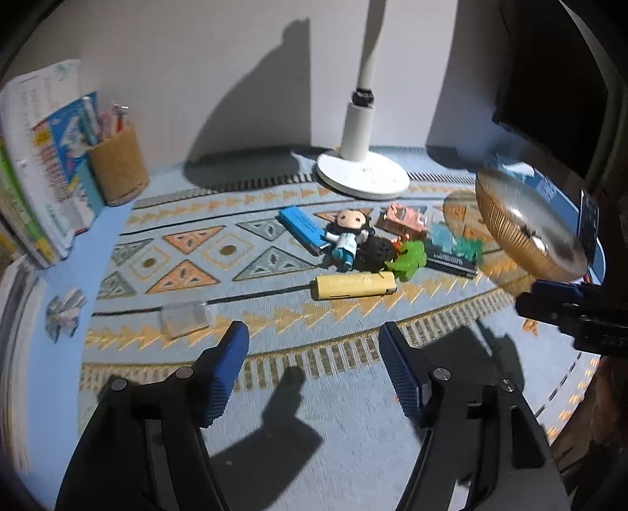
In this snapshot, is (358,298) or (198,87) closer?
(358,298)

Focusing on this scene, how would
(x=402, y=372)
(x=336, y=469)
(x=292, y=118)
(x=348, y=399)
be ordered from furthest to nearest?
(x=292, y=118)
(x=348, y=399)
(x=336, y=469)
(x=402, y=372)

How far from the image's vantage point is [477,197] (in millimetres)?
291

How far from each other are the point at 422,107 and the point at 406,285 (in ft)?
1.324

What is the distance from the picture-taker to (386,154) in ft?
1.480

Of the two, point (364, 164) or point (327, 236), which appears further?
point (364, 164)

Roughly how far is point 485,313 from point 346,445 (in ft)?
0.671

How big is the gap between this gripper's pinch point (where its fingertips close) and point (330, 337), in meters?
0.076

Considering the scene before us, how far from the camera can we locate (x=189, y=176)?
0.363m

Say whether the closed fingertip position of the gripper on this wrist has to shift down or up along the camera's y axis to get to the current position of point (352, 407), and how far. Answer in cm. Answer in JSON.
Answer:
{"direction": "down", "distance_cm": 7.6}

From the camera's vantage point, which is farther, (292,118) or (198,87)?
(292,118)

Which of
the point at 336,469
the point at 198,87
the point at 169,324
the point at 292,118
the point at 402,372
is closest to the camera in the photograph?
the point at 402,372

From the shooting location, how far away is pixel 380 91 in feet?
1.169

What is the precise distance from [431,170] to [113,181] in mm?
605

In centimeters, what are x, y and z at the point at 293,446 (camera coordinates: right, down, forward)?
(-1.2, 13.2, 13.6)

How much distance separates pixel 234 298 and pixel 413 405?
0.608ft

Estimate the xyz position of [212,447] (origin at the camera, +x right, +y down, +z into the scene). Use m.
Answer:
(-0.072, 0.136, 0.127)

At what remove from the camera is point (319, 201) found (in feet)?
1.073

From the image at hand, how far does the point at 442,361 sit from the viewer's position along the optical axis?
0.602 ft

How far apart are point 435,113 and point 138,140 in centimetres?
59.9

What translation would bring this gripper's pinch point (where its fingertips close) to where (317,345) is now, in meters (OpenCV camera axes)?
(0.006, 0.034, 0.062)

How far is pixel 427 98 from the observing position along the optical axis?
1.229 feet

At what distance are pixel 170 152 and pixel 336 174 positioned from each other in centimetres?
30.5

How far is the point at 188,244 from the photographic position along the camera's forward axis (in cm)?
25.9

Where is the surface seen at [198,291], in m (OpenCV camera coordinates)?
(-0.111, 0.029, 0.219)

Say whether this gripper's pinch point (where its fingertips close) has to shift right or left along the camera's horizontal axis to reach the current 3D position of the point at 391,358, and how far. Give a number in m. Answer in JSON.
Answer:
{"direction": "right", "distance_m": 0.036}

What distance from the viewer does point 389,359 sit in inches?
3.86
